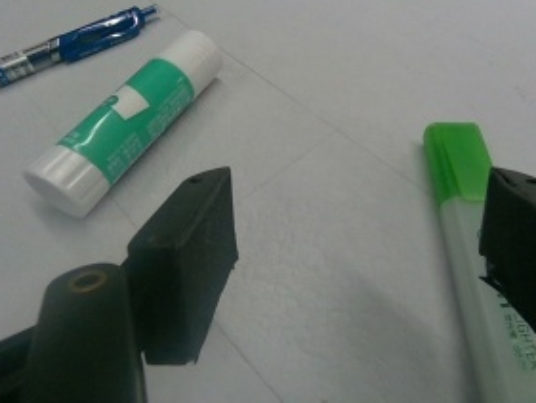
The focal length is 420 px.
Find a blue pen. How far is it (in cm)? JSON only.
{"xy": [115, 29], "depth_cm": 22.9}
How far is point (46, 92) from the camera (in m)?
0.206
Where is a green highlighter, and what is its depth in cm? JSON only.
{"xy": [519, 375], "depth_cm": 11.3}
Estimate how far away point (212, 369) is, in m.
0.128
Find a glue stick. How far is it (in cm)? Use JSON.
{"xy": [84, 163], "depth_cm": 14.9}
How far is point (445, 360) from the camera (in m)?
0.130
